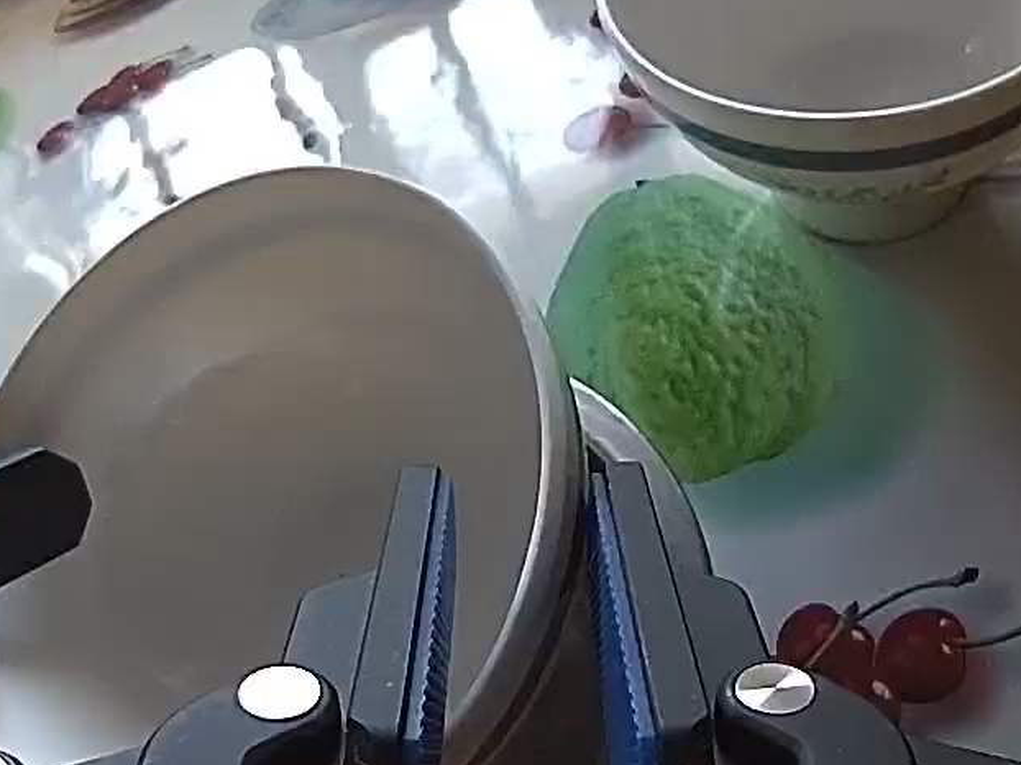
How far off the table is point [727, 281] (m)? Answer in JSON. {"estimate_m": 0.000}
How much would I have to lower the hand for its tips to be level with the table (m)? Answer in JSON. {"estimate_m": 0.076}
